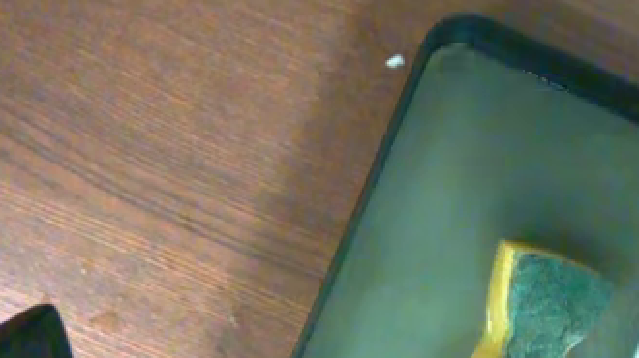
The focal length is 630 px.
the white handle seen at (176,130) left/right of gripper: not in view
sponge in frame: YES
